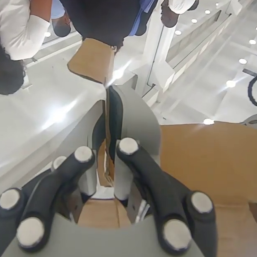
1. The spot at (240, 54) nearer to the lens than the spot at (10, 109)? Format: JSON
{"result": false}
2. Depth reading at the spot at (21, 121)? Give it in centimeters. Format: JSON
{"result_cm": 411}
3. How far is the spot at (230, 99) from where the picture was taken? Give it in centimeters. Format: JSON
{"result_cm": 540}
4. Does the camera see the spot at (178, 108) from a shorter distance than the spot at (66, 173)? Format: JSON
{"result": false}
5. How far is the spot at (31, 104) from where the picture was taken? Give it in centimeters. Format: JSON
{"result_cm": 422}
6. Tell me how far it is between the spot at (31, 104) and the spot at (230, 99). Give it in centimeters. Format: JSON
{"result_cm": 494}
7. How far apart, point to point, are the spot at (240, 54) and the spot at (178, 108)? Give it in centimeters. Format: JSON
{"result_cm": 268}
